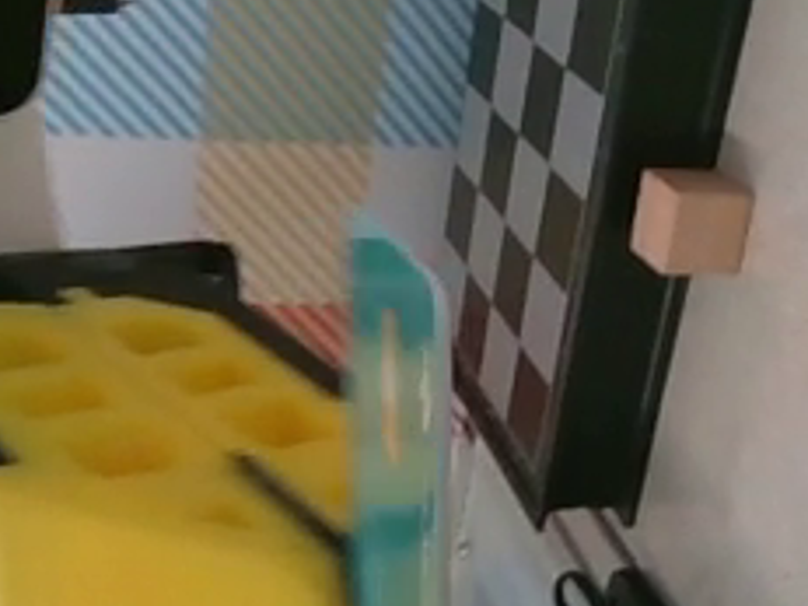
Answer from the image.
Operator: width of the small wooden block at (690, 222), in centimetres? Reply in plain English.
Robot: The real-world width of the small wooden block at (690, 222) is close to 4.2 centimetres.
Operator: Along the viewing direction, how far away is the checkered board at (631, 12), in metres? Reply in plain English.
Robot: The distance from the camera to the checkered board at (631, 12) is 0.479 metres.
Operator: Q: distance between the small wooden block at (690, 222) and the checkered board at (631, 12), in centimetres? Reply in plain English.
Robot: The real-world distance between the small wooden block at (690, 222) and the checkered board at (631, 12) is approximately 7.6 centimetres.
